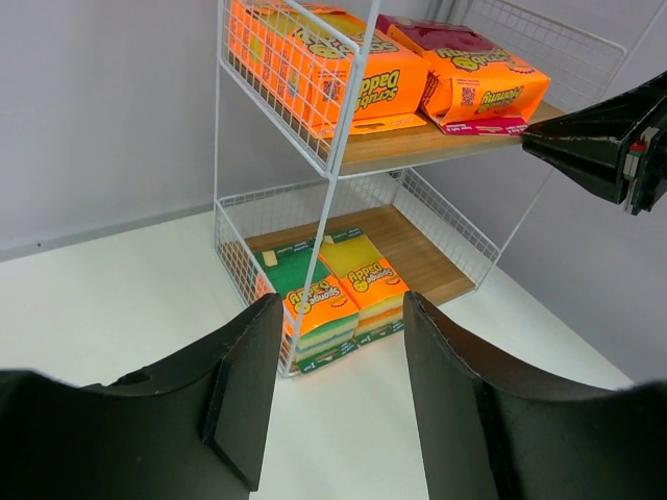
Which of the two, the surface at x=538, y=145 or the surface at x=496, y=282, is further from the camera? the surface at x=496, y=282
Judging by depth only, is the surface at x=89, y=348 nearer to the viewer than the surface at x=127, y=120? Reply YES or NO. YES
distance the surface at x=348, y=302 and the surface at x=496, y=282 27.9 cm
depth of the surface at x=93, y=50 38.8 cm
